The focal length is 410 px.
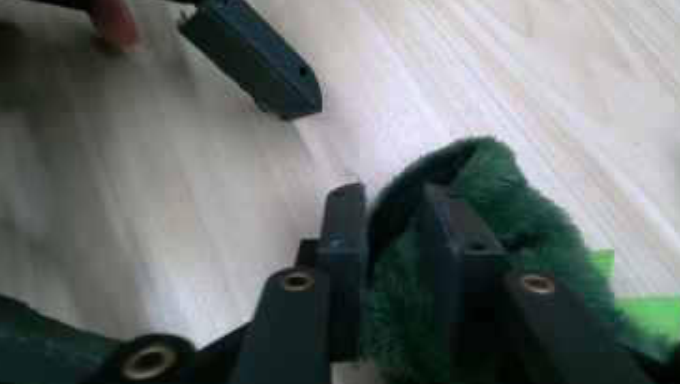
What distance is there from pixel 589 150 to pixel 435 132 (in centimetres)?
5.0

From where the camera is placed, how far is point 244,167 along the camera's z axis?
130 mm

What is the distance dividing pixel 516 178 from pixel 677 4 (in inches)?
5.24

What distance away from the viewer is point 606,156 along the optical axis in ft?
0.42

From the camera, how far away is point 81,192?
0.13 m

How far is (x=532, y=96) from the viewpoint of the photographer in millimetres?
137

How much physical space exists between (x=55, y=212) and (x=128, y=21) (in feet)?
0.21

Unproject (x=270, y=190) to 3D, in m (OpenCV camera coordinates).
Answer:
(-0.021, -0.001, 0.127)

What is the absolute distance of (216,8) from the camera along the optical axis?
10.4 centimetres

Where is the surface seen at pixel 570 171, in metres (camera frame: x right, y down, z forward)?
(0.073, -0.007, 0.126)

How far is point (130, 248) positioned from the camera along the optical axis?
12.1 centimetres

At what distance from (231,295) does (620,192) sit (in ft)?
0.40

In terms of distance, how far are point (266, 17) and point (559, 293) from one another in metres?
0.14

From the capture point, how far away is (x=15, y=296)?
117mm

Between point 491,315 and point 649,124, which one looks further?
point 649,124

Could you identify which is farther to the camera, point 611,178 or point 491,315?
point 611,178

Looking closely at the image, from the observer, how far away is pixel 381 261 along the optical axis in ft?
0.29

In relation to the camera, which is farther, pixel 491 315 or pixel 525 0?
pixel 525 0

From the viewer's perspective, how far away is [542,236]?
7.8cm

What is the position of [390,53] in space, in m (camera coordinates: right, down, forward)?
(0.018, -0.050, 0.145)

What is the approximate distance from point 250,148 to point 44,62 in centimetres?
8.6

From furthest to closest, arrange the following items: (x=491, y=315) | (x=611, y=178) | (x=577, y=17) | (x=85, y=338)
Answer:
1. (x=577, y=17)
2. (x=611, y=178)
3. (x=85, y=338)
4. (x=491, y=315)

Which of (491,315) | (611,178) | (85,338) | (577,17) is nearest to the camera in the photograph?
(491,315)
